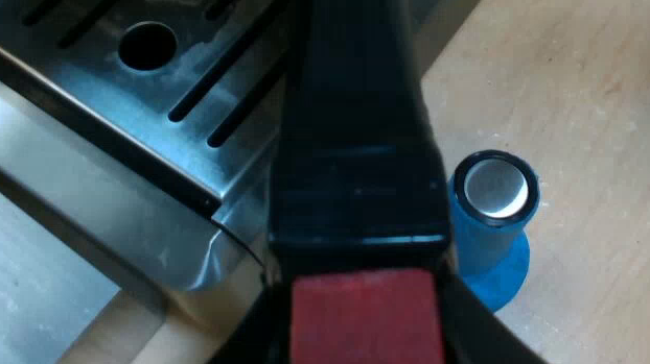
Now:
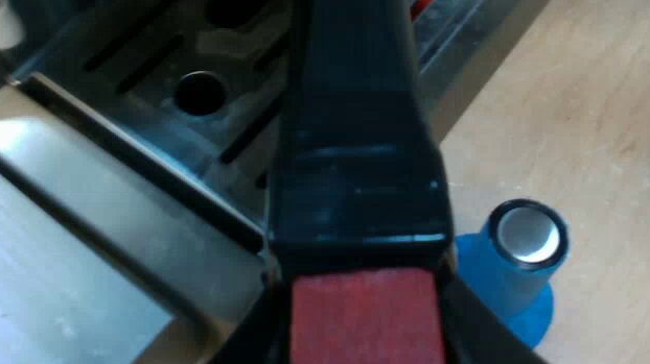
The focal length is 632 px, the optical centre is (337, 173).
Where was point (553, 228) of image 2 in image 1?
[522, 181]
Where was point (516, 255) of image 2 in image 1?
[483, 210]
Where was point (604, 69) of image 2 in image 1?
[589, 5]
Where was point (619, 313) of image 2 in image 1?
[599, 264]
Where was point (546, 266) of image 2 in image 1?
[513, 221]
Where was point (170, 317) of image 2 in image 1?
[120, 288]
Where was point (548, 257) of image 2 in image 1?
[515, 211]
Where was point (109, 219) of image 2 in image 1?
[52, 185]
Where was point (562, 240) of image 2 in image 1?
[532, 193]
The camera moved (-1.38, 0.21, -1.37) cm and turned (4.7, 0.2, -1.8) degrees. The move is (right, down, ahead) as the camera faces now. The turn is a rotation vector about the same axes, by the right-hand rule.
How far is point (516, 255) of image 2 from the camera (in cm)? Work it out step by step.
Match in image 1: (483, 210)
Lens distortion: small
With the camera's turn undone = (483, 210) rotated by (-4.7, -0.2, 1.8) degrees = (480, 267)
Disparity in x = 480 − 516 = -36 px
Pixels from centre = 480 − 337 = 143 px
Depth = (focal length × move right − pixels from centre × move ahead) / disparity = (632 × (-1.38) − 143 × (-1.37)) / (-36) = (-872.16 − (-195.91)) / (-36) = -676.25 / (-36) = 18.8 cm
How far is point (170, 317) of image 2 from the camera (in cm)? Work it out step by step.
Match in image 1: (120, 288)
Lens distortion: small
With the camera's turn undone = (120, 288) rotated by (-4.7, -0.2, 1.8) degrees = (109, 336)
Disparity in x = 109 − 170 = -61 px
Pixels from centre = 109 − 337 = -228 px
Depth = (focal length × move right − pixels from centre × move ahead) / disparity = (632 × (-1.38) − (-228) × (-1.37)) / (-61) = (-872.16 − 312.36) / (-61) = -1184.52 / (-61) = 19.4 cm
